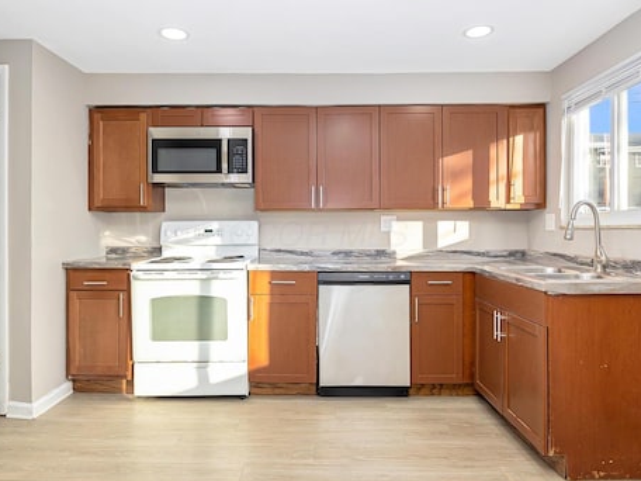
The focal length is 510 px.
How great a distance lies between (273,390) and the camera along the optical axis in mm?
3444

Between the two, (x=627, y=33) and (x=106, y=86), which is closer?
(x=627, y=33)

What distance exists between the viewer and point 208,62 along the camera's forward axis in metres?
3.37

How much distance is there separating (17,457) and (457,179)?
123 inches

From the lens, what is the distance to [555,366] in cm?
227

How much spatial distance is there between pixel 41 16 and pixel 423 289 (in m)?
2.74

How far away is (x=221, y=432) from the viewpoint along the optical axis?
2.82m

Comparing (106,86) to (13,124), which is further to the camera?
(106,86)

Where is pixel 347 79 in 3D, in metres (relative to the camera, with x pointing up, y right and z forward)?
(1.16, 0.20, 3.63)

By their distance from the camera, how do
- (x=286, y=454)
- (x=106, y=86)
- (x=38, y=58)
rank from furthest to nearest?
(x=106, y=86) > (x=38, y=58) > (x=286, y=454)

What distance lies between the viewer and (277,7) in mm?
2536

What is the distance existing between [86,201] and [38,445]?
170 centimetres

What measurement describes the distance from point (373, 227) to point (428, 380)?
121cm

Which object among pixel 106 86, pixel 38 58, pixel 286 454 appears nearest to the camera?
pixel 286 454

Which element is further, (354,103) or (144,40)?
(354,103)

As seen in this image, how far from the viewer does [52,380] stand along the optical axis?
325 cm

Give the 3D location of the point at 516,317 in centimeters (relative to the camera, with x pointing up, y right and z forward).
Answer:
(-39, 101, 263)

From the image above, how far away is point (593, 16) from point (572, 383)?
1.86 metres

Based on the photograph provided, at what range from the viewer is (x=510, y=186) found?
364 centimetres

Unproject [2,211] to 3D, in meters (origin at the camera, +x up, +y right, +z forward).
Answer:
(0.17, -1.87, 2.98)

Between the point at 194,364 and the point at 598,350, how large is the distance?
235 centimetres

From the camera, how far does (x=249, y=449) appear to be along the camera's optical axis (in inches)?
103

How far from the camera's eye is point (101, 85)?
3.63m
